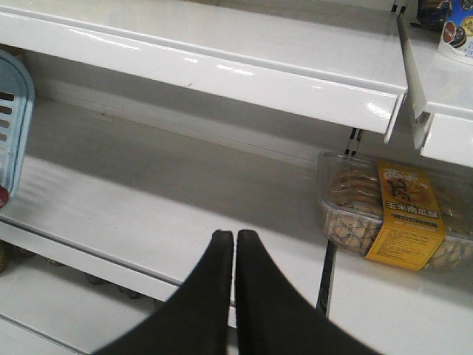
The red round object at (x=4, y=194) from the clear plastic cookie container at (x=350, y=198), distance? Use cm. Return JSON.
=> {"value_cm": 47}
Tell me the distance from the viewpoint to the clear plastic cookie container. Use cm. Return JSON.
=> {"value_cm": 50}
